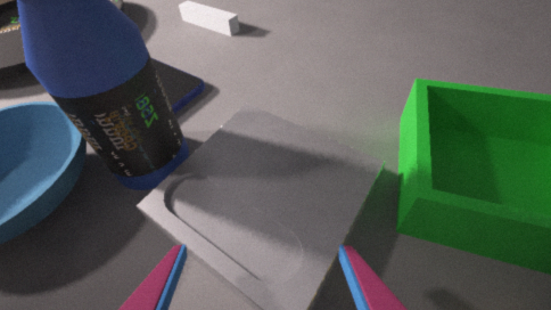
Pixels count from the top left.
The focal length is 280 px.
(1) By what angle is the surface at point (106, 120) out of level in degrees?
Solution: 90
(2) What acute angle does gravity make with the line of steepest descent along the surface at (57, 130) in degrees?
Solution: 36
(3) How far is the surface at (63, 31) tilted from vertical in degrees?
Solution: 26
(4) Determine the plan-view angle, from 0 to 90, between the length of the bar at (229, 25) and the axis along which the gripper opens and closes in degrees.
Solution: 38
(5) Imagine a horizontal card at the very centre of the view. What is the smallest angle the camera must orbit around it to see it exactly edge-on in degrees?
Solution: 51
